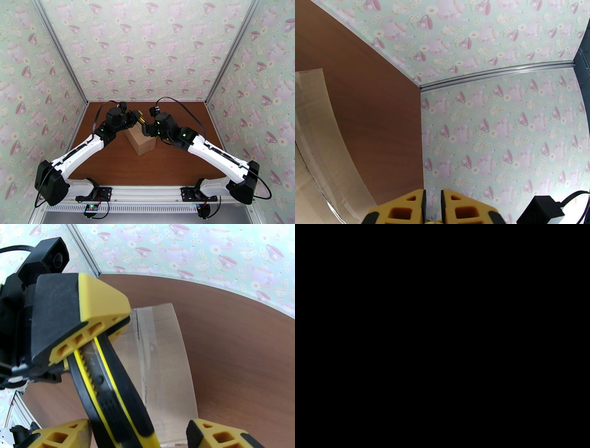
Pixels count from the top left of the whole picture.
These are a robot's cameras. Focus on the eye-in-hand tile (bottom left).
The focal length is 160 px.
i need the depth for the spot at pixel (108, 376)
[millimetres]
Estimated at 89 mm.
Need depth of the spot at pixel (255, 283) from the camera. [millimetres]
Roughly 388 mm.
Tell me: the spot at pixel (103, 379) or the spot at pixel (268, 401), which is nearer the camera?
The closer one is the spot at pixel (103, 379).
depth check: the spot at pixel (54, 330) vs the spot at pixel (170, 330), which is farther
The spot at pixel (170, 330) is further.
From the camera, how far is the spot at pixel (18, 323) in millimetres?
Roughly 73 mm from the viewpoint.
